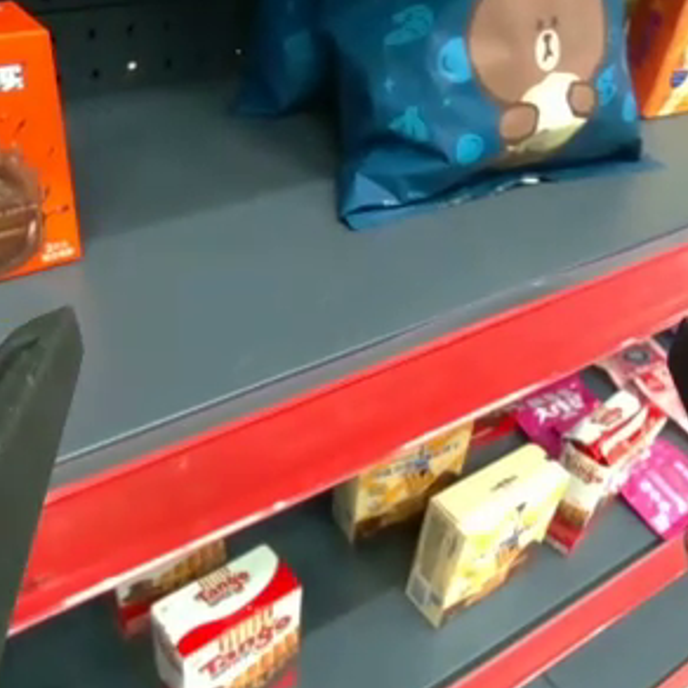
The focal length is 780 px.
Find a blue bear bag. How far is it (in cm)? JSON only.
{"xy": [474, 20], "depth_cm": 37.7}
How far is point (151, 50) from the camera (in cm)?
52.3
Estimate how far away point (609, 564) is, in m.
0.758
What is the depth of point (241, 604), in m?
0.544
